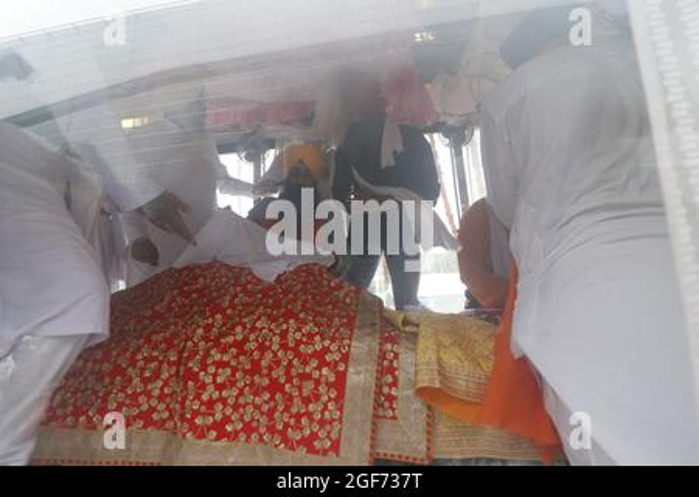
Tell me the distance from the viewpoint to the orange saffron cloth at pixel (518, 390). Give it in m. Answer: About 2.115m from the camera.
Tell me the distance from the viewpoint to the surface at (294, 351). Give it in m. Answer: About 2.332m from the camera.
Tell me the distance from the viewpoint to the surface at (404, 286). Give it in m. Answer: About 2.825m from the camera.
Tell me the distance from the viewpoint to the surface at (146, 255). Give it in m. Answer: About 2.960m from the camera.
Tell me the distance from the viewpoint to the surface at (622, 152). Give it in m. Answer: About 1.958m from the camera.
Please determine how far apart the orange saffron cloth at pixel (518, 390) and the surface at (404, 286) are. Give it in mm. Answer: Looks like 797mm.
